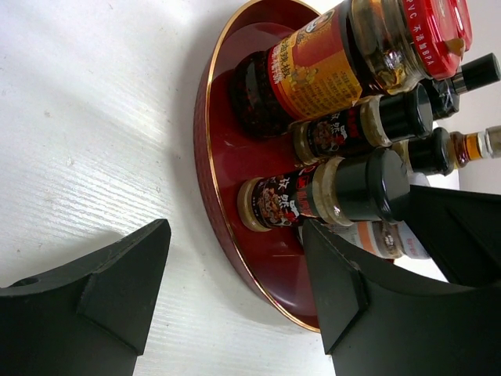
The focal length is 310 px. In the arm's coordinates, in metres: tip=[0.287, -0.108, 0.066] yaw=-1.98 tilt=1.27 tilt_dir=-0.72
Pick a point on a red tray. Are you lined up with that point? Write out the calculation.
Red tray: pixel (268, 260)
Going straight down, the gripper lands at: (175, 235)
Gap right in the image ~ 0.082 m
Gap up in the image ~ -0.013 m
Image right, in the arm's axes = (cos(yaw), sin(yaw)) = (cos(-1.98), sin(-1.98)) = (-0.398, -0.917)
Image up, in the arm's axes = (-sin(yaw), cos(yaw)) = (0.917, -0.398)
Move = gap right * image right + gap up * image up = 0.082 * (-0.398, -0.917) + (-0.013) * (0.917, -0.398) = (-0.045, -0.070) m
New position = tip + move = (0.287, -0.108) + (-0.045, -0.070) = (0.242, -0.178) m
Distance to move = sqrt((-0.045)**2 + (-0.070)**2) = 0.083 m
Lined up (within 0.02 m)? 0.083 >= 0.02, so no
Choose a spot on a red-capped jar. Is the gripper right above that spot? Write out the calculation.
Red-capped jar: pixel (368, 48)
Going straight down, the gripper lands at: (175, 235)
Gap right in the image ~ 0.035 m
Gap up in the image ~ 0.089 m
Image right, in the arm's axes = (cos(yaw), sin(yaw)) = (cos(-1.98), sin(-1.98)) = (-0.398, -0.917)
Image up, in the arm's axes = (-sin(yaw), cos(yaw)) = (0.917, -0.398)
Move = gap right * image right + gap up * image up = 0.035 * (-0.398, -0.917) + 0.089 * (0.917, -0.398) = (0.068, -0.068) m
New position = tip + move = (0.287, -0.108) + (0.068, -0.068) = (0.355, -0.176) m
Distance to move = sqrt(0.068**2 + (-0.068)**2) = 0.096 m
Lined up (within 0.02 m)? 0.096 >= 0.02, so no
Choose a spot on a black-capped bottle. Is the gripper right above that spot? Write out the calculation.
Black-capped bottle: pixel (381, 121)
Going straight down, the gripper lands at: (175, 235)
Gap right in the image ~ 0.111 m
Gap up in the image ~ 0.085 m
Image right, in the arm's axes = (cos(yaw), sin(yaw)) = (cos(-1.98), sin(-1.98)) = (-0.398, -0.917)
Image up, in the arm's axes = (-sin(yaw), cos(yaw)) = (0.917, -0.398)
Move = gap right * image right + gap up * image up = 0.111 * (-0.398, -0.917) + 0.085 * (0.917, -0.398) = (0.034, -0.136) m
New position = tip + move = (0.287, -0.108) + (0.034, -0.136) = (0.321, -0.244) m
Distance to move = sqrt(0.034**2 + (-0.136)**2) = 0.140 m
Lined up (within 0.02 m)? 0.140 >= 0.02, so no
